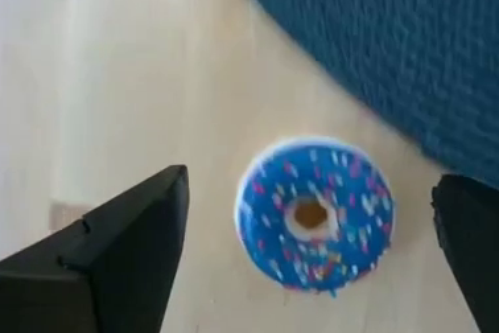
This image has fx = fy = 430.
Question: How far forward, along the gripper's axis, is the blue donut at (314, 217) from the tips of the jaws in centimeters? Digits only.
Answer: 1.5

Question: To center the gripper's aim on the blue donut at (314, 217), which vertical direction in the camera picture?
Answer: down

